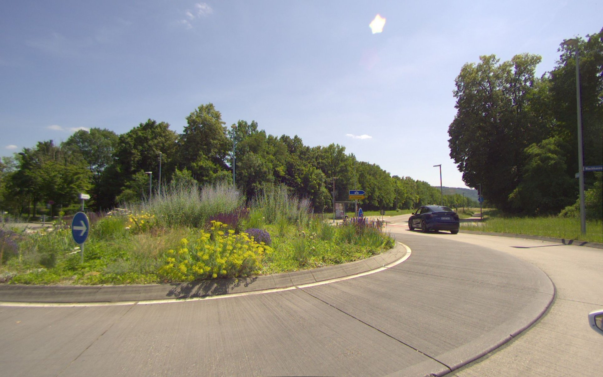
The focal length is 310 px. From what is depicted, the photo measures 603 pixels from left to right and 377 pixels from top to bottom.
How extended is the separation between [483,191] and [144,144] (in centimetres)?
5561

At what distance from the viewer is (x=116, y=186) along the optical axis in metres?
51.4

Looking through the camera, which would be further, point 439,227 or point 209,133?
point 209,133

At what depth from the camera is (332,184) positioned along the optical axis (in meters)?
70.6

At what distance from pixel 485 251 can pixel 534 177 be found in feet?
104

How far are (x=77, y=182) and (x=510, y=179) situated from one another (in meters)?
61.7

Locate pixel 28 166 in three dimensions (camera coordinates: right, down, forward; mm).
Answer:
(-45764, -3870, 51337)

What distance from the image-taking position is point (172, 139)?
51488 mm

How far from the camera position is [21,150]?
5071cm

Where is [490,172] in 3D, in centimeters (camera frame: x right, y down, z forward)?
(2606, -245, 4326)

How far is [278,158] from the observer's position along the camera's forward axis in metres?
55.8

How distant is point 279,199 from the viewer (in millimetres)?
11826

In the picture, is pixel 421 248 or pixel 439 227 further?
pixel 439 227

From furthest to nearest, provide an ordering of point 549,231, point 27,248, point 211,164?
point 211,164, point 549,231, point 27,248

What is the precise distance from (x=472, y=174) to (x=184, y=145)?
44.4 m

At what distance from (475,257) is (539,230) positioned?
10.0m

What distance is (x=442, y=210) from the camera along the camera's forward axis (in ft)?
55.4

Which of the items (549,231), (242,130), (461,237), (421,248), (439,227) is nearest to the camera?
(421,248)

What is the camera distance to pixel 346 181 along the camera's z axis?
229 ft

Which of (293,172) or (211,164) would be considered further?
(293,172)

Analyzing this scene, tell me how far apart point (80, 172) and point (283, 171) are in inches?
1291

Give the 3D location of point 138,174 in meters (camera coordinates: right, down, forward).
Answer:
(-24.63, -2.33, 46.18)

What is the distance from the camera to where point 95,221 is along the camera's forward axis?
8097mm
